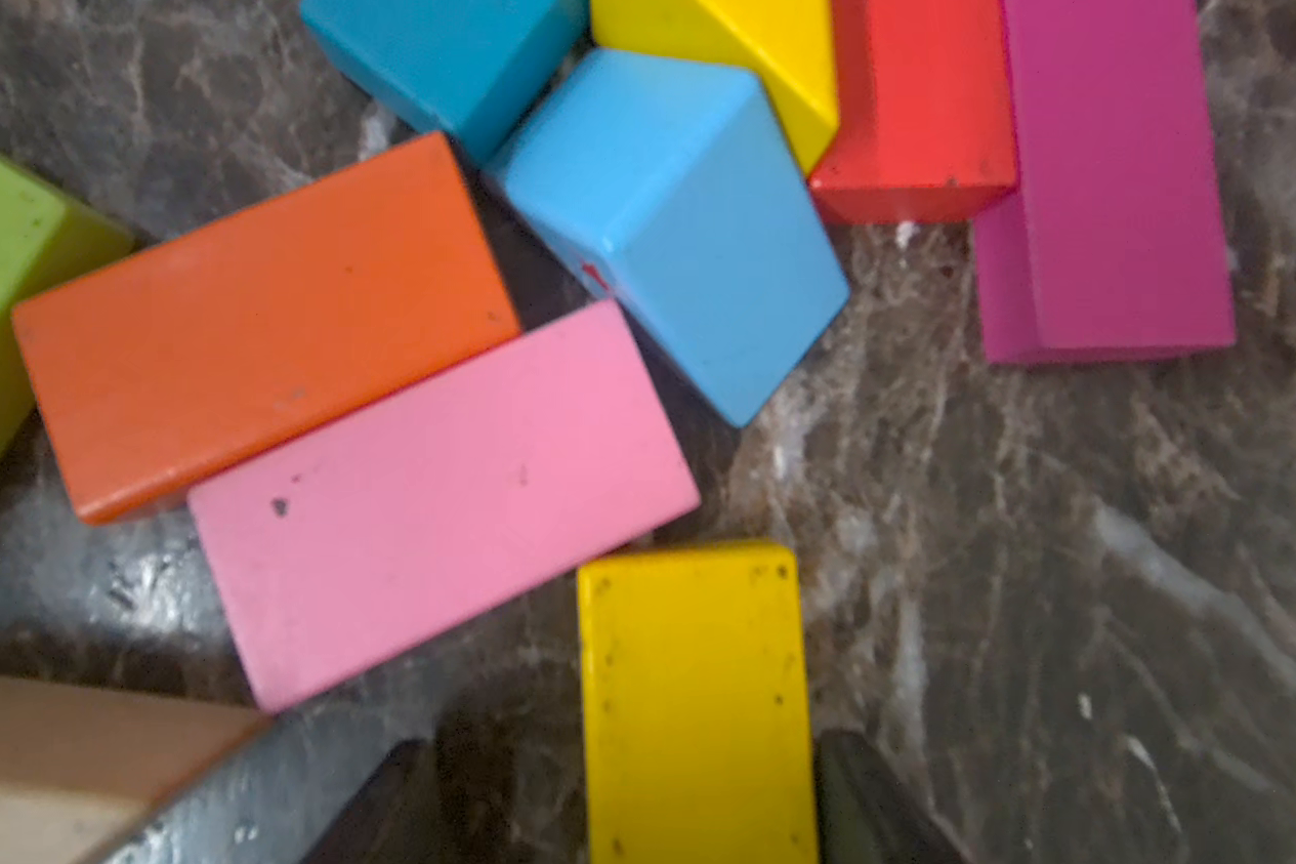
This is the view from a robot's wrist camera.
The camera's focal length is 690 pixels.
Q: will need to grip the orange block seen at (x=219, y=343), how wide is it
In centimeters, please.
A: 2.9 cm
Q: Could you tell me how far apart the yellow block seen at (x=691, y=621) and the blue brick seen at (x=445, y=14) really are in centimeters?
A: 8.4 cm
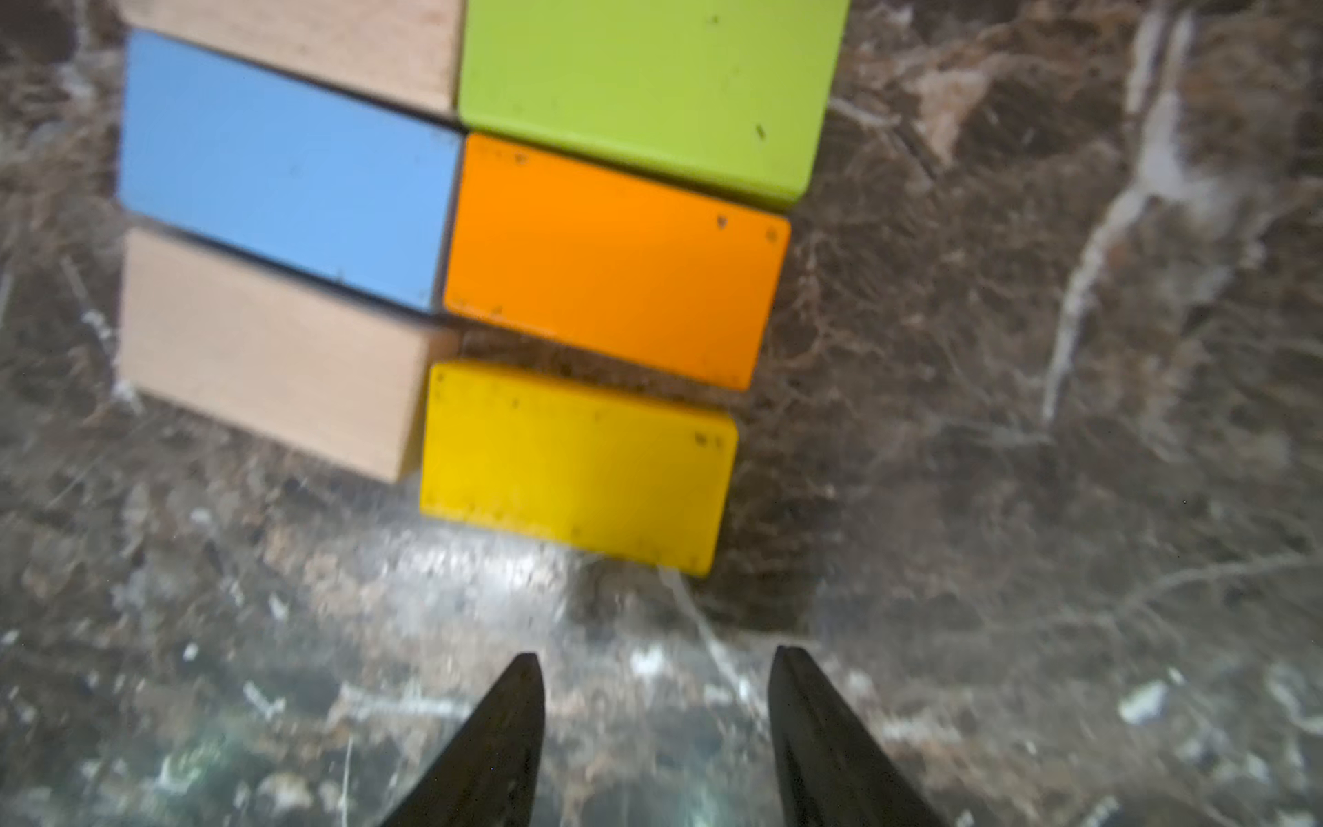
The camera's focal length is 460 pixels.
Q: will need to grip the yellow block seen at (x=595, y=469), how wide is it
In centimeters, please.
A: 2.9 cm
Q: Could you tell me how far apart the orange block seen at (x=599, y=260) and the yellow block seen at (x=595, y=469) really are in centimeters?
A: 3.6 cm
